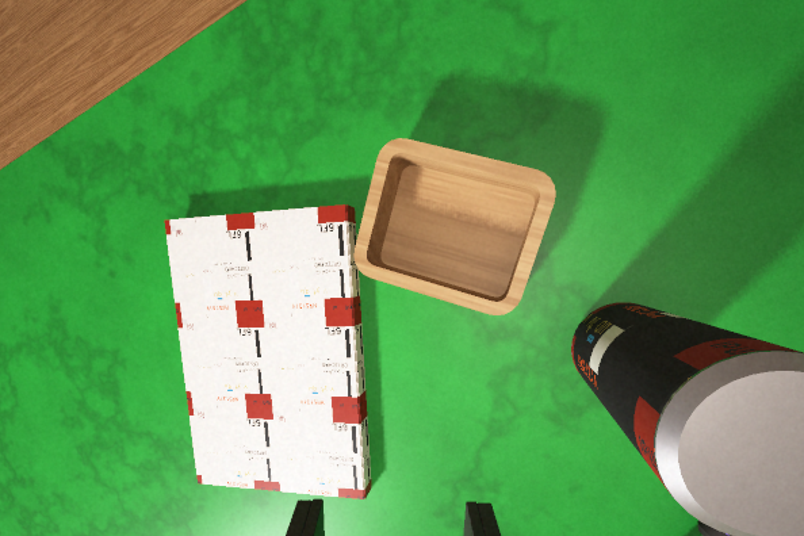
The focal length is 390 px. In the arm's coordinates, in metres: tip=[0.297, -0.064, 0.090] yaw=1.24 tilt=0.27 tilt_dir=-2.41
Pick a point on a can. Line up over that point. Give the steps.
Can: pixel (719, 418)
Spot straight below the gripper: (457, 361)
Gap right in the picture ≈ 0.078 m
Gap up in the picture ≈ 0.025 m (measured parallel to the ground, though from here the point appears below the landing spot)
Picture right, in the arm's axes = (cos(yaw), sin(yaw)) = (cos(1.24), sin(1.24)) = (0.325, 0.946)
Picture up, in the arm's axes = (-sin(yaw), cos(yaw)) = (-0.946, 0.325)
Move = gap right * picture right + gap up * picture up = 0.078 * (0.325, 0.946) + 0.025 * (-0.946, 0.325) = (0.002, 0.082) m
New position = tip + move = (0.297, -0.064) + (0.002, 0.082) = (0.299, 0.018) m
Distance to move = sqrt(0.002^2 + 0.082^2) = 0.082 m
Lined up before the move (within 0.02 m)? 0.082 >= 0.02, so no
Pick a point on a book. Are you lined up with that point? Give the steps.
Book: pixel (274, 349)
Spot straight below the gripper: (457, 361)
Gap right in the picture ≈ -0.121 m
Gap up in the picture ≈ 0.002 m
Picture right, in the arm's axes = (cos(yaw), sin(yaw)) = (cos(1.24), sin(1.24)) = (0.325, 0.946)
Picture up, in the arm's axes = (-sin(yaw), cos(yaw)) = (-0.946, 0.325)
Move = gap right * picture right + gap up * picture up = -0.121 * (0.325, 0.946) + 0.002 * (-0.946, 0.325) = (-0.041, -0.114) m
New position = tip + move = (0.297, -0.064) + (-0.041, -0.114) = (0.256, -0.178) m
Distance to move = sqrt((-0.041)^2 + (-0.114)^2) = 0.121 m
Lined up (within 0.02 m)? 0.121 >= 0.02, so no
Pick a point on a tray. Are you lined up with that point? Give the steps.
Tray: pixel (454, 225)
Spot straight below the gripper: (457, 361)
Gap right in the picture ≈ -0.006 m
Gap up in the picture ≈ 0.085 m
Picture right, in the arm's axes = (cos(yaw), sin(yaw)) = (cos(1.24), sin(1.24)) = (0.325, 0.946)
Picture up, in the arm's axes = (-sin(yaw), cos(yaw)) = (-0.946, 0.325)
Move = gap right * picture right + gap up * picture up = -0.006 * (0.325, 0.946) + 0.085 * (-0.946, 0.325) = (-0.082, 0.022) m
New position = tip + move = (0.297, -0.064) + (-0.082, 0.022) = (0.215, -0.042) m
Distance to move = sqrt((-0.082)^2 + 0.022^2) = 0.085 m
Lined up (within 0.02 m)? 0.085 >= 0.02, so no
